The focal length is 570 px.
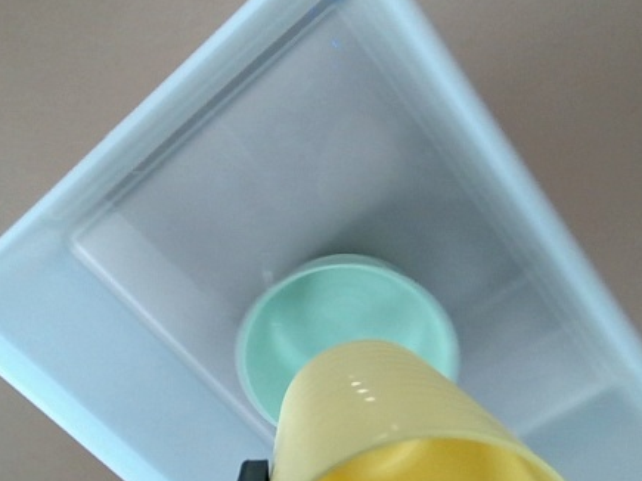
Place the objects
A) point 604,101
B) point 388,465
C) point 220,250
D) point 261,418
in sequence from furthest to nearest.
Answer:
1. point 261,418
2. point 220,250
3. point 604,101
4. point 388,465

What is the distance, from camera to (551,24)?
29.8cm

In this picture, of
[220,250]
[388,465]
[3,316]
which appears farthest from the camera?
[220,250]

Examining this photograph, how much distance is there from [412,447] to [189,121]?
0.208 m

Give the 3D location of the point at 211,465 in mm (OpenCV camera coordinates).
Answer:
(-65, 134, 331)

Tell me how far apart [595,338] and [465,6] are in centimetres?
21.5

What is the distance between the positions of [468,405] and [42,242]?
27.4 centimetres

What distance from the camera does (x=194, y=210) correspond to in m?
0.339

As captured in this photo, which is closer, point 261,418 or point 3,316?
point 3,316

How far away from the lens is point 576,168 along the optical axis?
1.062 feet

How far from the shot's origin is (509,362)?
36.6 centimetres

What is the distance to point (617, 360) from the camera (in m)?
0.362

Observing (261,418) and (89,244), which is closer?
(89,244)

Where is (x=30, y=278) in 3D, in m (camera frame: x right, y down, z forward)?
(-0.165, 0.022, 0.319)

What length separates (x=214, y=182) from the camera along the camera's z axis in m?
0.332

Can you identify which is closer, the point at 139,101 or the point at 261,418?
the point at 139,101

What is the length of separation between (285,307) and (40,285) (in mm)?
144

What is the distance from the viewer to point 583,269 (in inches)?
13.56

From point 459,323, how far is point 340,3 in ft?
0.649

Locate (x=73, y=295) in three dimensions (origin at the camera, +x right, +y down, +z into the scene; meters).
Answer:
(-0.148, 0.033, 0.336)

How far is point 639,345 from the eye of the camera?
0.363m

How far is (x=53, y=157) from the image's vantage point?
333 mm

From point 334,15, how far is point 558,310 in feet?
0.714
